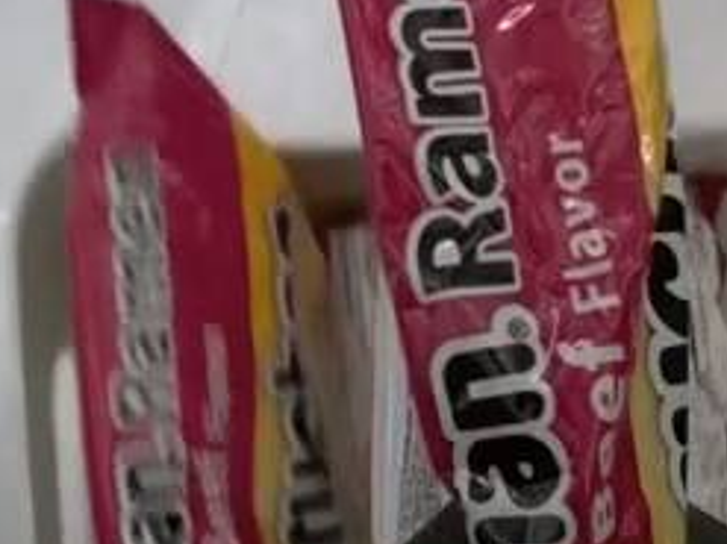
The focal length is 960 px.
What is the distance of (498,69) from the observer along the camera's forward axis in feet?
0.271

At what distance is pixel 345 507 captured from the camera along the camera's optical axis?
0.154 meters

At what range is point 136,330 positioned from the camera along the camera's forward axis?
133mm

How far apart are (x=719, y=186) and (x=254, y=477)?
148 millimetres

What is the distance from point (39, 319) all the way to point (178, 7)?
116 mm

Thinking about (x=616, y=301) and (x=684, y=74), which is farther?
(x=684, y=74)

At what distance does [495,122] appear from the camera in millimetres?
82

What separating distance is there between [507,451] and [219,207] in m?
0.073

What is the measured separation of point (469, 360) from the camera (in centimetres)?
7.9

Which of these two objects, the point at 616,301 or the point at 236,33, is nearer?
the point at 616,301

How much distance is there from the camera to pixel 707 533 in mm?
83

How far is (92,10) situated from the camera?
0.140 m

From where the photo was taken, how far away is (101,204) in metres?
0.136

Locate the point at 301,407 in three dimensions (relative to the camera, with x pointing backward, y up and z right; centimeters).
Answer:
(-14.5, -2.1, -0.9)

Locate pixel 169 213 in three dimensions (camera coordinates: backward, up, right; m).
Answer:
(-0.135, 0.008, -0.026)

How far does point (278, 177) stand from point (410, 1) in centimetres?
6.9

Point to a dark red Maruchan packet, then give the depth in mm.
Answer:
(525, 272), 79 mm
